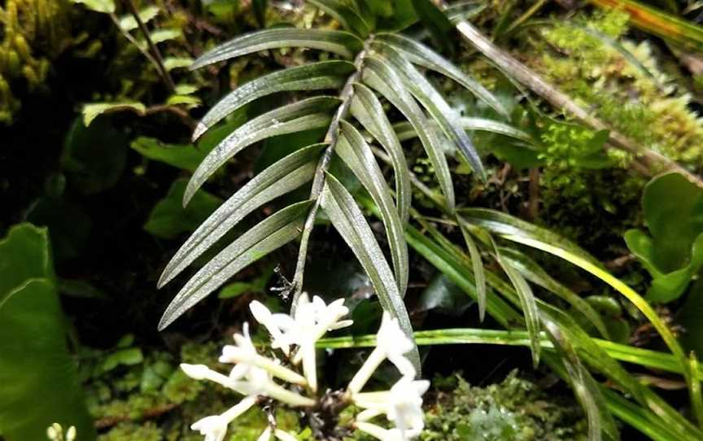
Query: The narrow green leaflet located at 367,253 is how far from the camera, in centimeters?
Result: 30
Query: Which is the more distant of the white tubular flower located at 384,351 and the leaf midrib stem located at 325,166?
Result: leaf midrib stem
Query: Who's closer to the camera, the point at 80,29 or the point at 339,143?
Result: point at 339,143
Query: With the point at 342,75 as zero, what's the depth of the point at 33,115, in centimeters?
Result: 6
Query: Estimate the distance that separates the white tubular flower located at 384,351 and the narrow green leaflet located at 367,253. Report lengths in centimeters.
Result: 5
